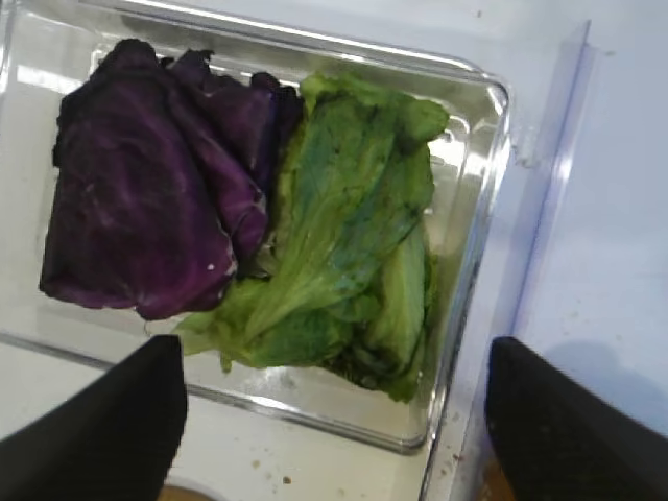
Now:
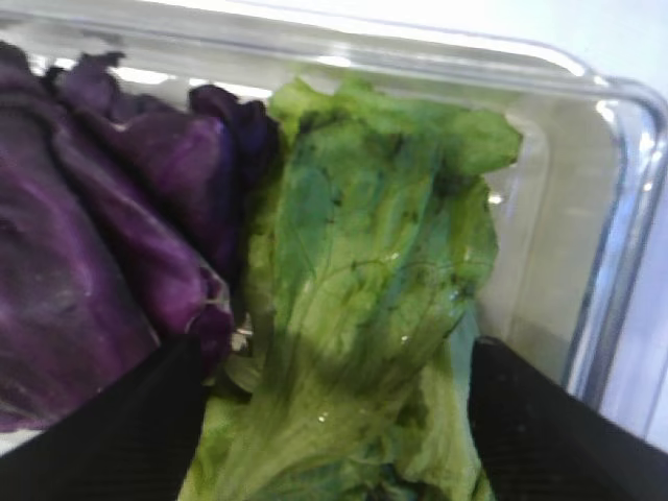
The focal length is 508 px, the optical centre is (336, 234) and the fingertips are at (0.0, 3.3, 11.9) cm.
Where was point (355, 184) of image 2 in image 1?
[348, 139]
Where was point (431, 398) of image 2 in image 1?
[388, 286]
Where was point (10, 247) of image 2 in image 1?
[137, 162]
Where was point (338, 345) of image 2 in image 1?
[331, 236]
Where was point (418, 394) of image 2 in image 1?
[380, 283]
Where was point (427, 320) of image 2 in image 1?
[388, 228]
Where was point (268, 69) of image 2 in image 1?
[298, 70]
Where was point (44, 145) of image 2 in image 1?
[161, 100]
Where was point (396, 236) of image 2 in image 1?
[371, 171]
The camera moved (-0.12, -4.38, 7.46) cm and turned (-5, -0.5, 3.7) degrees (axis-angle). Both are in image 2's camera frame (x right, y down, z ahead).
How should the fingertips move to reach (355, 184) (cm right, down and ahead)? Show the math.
Same point in image 1: (348, 139)
Lens distortion: small
With the camera's turn undone = (348, 139) rotated by (5, 0.5, -3.7) degrees = (345, 92)
Shift in y = 92 - 184 = -92 px
Pixels from centre = 92 - 234 = -142 px
Depth = (focal length · move down - pixels from centre · move ahead) / shift = (508 · (-4.38) - (-142) · 7.46) / (-92) = (-2225.04 - (-1059.32)) / (-92) = -1165.72 / (-92) = 12.7 cm
Right of the camera = (x - centre x) · depth / focal length = (355 - 336) · 12.7 / 508 = 0.5 cm
Down from the camera = (y - centre y) · depth / focal length = (184 - 234) · 12.7 / 508 = -1.2 cm
Offset = (right, down, depth) - fingertips = (0.5, -1.2, 12.7) - (0.0, 3.3, 11.9) = (0.5, -4.5, 0.8) cm
Is that point where the fingertips would close? no
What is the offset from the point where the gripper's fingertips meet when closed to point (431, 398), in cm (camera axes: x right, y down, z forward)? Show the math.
Same point in image 1: (388, 286)
Lens distortion: small
With the camera's turn undone = (388, 286) rotated by (5, 0.5, -3.7) degrees = (394, 238)
Shift in y = 238 - 398 = -160 px
Pixels from centre = 238 - 234 = 4 px
Depth = (focal length · move down - pixels from centre · move ahead) / shift = (508 · (-4.38) - 4 · 7.46) / (-160) = (-2225.04 - 29.84) / (-160) = -2254.88 / (-160) = 14.1 cm
Right of the camera = (x - centre x) · depth / focal length = (431 - 336) · 14.1 / 508 = 2.6 cm
Down from the camera = (y - centre y) · depth / focal length = (398 - 234) · 14.1 / 508 = 4.6 cm
Offset = (right, down, depth) - fingertips = (2.6, 4.6, 14.1) - (0.0, 3.3, 11.9) = (2.6, 1.3, 2.2) cm
Is that point where the fingertips would close? no
